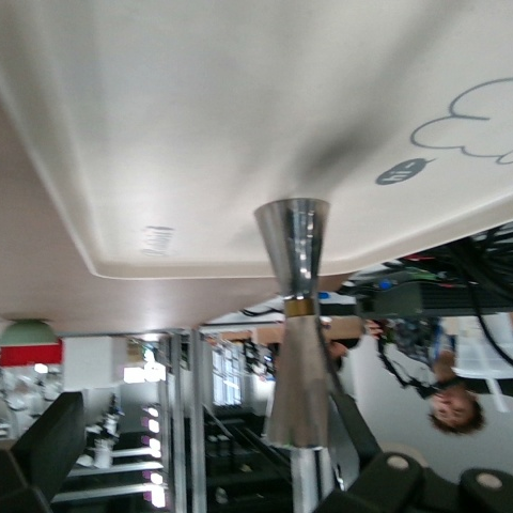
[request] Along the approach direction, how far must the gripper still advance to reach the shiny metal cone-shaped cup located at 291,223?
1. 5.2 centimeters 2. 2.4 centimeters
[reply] 1. 5.2 centimeters
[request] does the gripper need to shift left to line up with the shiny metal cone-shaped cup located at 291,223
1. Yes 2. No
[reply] 2. No
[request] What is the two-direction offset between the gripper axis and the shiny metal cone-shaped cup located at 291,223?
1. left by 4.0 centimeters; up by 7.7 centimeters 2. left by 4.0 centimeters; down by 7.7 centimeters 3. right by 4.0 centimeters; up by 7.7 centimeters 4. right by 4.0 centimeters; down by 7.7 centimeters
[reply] 3. right by 4.0 centimeters; up by 7.7 centimeters
